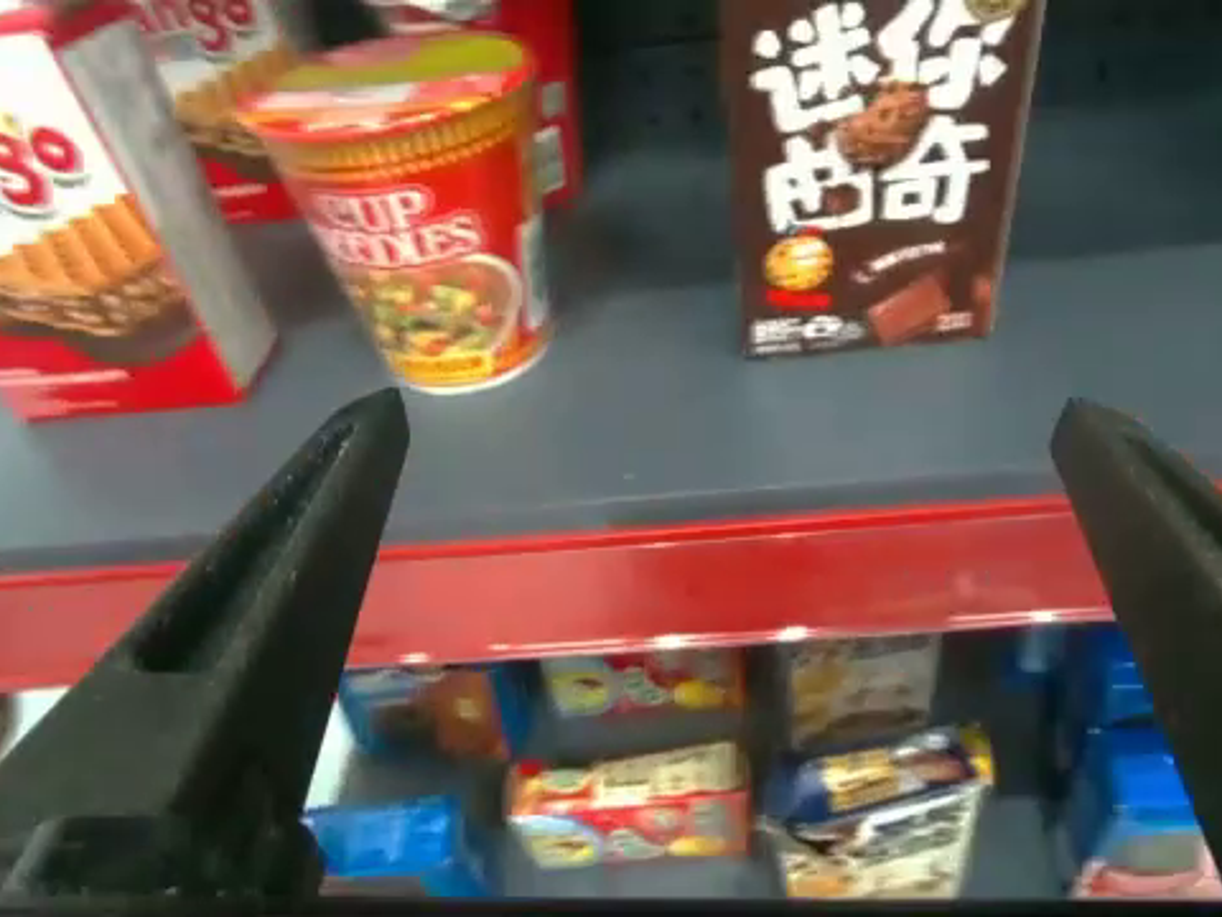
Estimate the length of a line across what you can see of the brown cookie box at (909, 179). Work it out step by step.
Physical size: about 9.2 cm
Endpoints: (734, 179), (1017, 179)
Size in the image = 1017 - 734 = 283 px
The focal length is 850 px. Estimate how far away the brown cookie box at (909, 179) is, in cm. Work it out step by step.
Distance from the camera = focal length * physical size / size in the image = 850 * 9.2 / 283 = 27.6 cm
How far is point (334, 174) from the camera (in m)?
0.250
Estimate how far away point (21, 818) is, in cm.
6.3
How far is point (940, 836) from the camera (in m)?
0.467
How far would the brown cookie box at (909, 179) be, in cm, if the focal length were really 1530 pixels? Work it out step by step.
Distance from the camera = focal length * physical size / size in the image = 1530 * 9.2 / 283 = 49.7 cm
